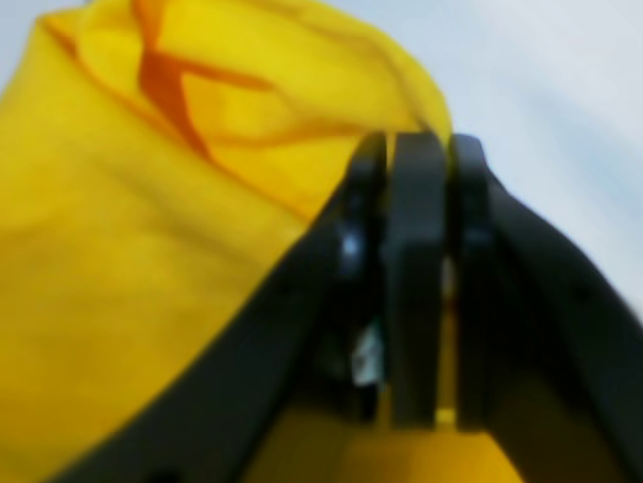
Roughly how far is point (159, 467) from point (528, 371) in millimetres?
43

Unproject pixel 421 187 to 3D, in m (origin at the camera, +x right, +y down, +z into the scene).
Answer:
(0.015, -0.008, 0.096)

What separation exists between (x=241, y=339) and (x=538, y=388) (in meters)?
0.035

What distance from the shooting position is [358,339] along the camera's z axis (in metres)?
0.095

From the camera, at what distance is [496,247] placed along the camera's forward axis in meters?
0.090

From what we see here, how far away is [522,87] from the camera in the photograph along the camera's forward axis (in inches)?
6.20

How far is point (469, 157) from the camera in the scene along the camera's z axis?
0.104m

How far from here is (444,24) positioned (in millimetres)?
163

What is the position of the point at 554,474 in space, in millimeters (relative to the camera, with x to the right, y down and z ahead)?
(27, 27, 74)

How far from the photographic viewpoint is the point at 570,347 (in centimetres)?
7.0

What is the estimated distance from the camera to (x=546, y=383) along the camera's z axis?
0.074 meters

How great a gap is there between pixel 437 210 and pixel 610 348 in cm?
3.2

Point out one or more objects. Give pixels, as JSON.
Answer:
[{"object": "cloth", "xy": [10, 319]}]

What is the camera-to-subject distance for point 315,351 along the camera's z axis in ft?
0.254
